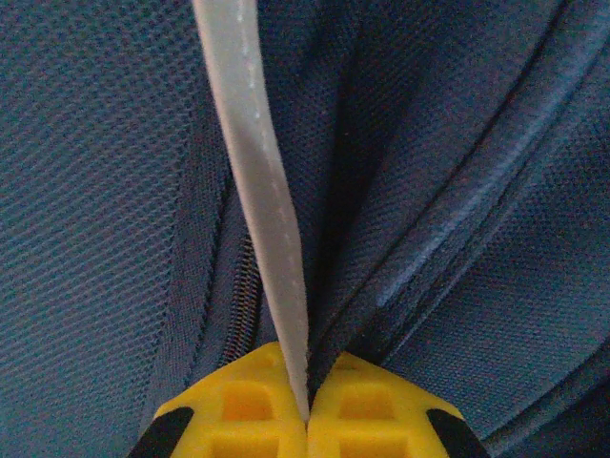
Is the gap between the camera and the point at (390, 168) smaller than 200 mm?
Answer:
Yes
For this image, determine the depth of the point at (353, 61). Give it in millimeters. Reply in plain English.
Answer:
The depth is 78 mm.
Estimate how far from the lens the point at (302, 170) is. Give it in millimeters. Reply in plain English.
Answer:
It's 82 mm away.
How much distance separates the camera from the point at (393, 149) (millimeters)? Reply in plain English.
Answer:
The depth is 81 mm.
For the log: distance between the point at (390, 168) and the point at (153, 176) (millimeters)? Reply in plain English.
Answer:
That's roughly 51 mm.
